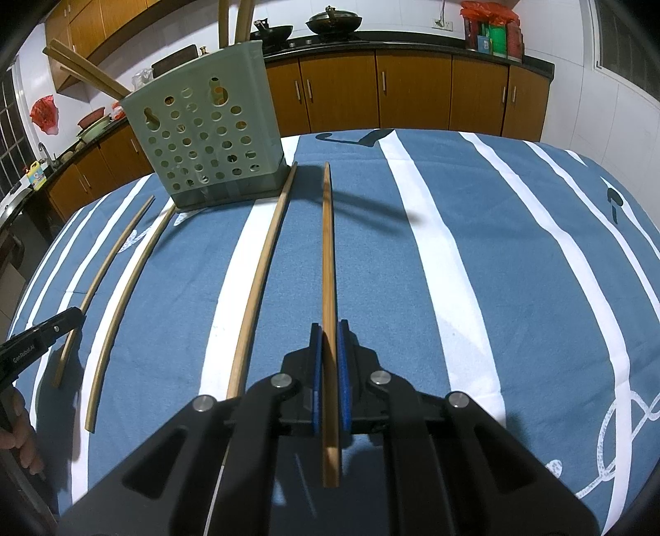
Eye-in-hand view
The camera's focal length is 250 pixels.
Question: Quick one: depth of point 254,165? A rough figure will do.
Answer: 20 centimetres

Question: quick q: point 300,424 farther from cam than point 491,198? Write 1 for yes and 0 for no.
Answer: 0

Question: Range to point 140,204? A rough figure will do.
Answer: 28 centimetres

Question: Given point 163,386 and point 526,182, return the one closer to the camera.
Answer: Point 163,386

